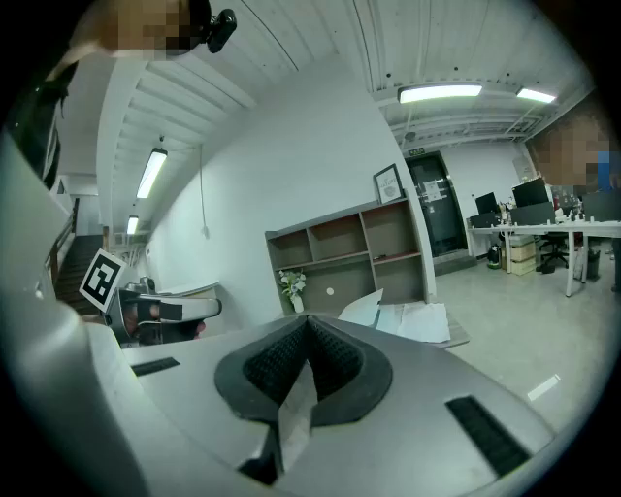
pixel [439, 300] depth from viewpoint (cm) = 60.1
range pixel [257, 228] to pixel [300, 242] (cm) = 41.8
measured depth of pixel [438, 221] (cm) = 265.5
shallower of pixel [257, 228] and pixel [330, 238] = pixel [330, 238]
